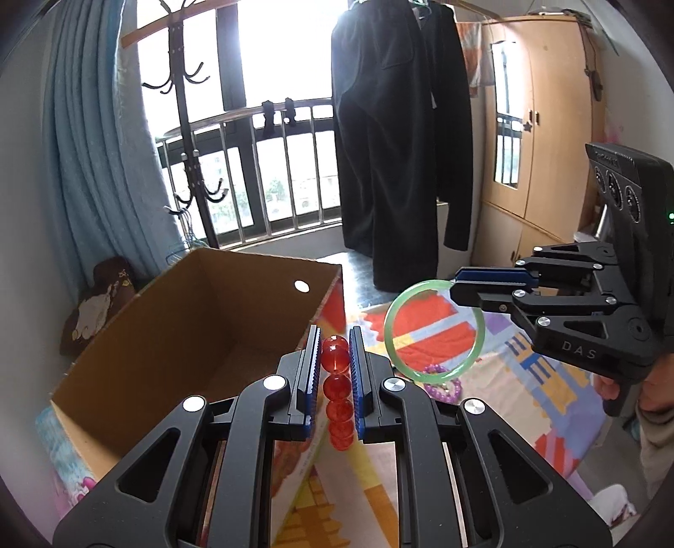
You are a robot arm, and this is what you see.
The range from the camera to the spot at [269, 335] is 16 inches.
The camera is separated from the spot at [512, 170] by 45 inches.
Ranking the spot at [288, 189] and the spot at [275, 379] by depth, the farther comes out as the spot at [288, 189].
Measured from the camera, the spot at [424, 101] is 21 inches away.
Of the spot at [376, 445] and the spot at [267, 444], the one farther from the camera is the spot at [376, 445].
In the real scene, the spot at [275, 379] and the spot at [512, 170] are separated by 63 inches, point to point.
distance from the spot at [269, 335] to the spot at [267, 444] is roughly 14 inches
Going straight from the spot at [424, 101] to the spot at [376, 445] covers 30 inches.
